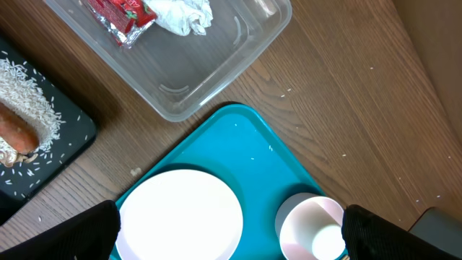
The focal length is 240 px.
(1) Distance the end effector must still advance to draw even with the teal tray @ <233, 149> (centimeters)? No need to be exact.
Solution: Approximately 25 centimetres.
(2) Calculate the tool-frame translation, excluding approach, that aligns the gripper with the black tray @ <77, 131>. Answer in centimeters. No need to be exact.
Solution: 20 centimetres to the left and 6 centimetres down.
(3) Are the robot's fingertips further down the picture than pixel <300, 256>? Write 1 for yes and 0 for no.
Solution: 0.
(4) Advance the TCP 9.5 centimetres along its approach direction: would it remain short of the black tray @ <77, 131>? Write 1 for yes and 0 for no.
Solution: 1
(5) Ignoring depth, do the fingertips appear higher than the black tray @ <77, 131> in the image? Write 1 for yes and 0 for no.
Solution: 0.
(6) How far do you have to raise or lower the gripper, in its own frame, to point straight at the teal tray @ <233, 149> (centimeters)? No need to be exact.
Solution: 11 centimetres down.
